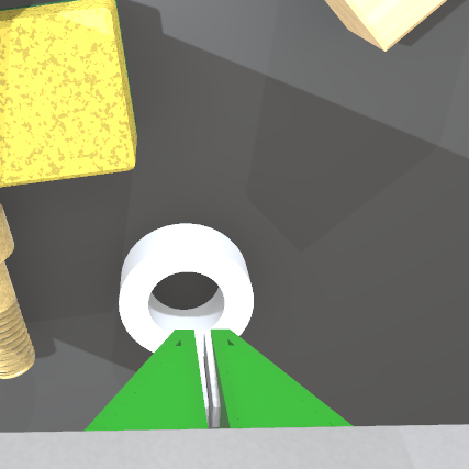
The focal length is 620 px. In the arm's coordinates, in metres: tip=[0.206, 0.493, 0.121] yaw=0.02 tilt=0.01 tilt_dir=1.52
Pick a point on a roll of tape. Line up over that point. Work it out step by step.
Roll of tape: pixel (181, 256)
Spot straight below the gripper: (179, 145)
Error right in the image ~ 0.000 m
Error up in the image ~ -0.041 m
Image right, in the arm's axes = (cos(yaw), sin(yaw)) = (cos(0.02), sin(0.02)) = (1.000, 0.020)
Image up, in the arm's axes = (-sin(yaw), cos(yaw)) = (-0.020, 1.000)
Move = error right * image right + error up * image up = 0.000 * (1.000, 0.020) + (-0.041) * (-0.020, 1.000) = (0.001, -0.041) m
New position = tip + move = (0.206, 0.493) + (0.001, -0.041) = (0.207, 0.452) m
Length of the move = sqrt(0.001**2 + (-0.041)**2) = 0.041 m
Lined up before the move (within 0.02 m)? 0.041 >= 0.02, so no
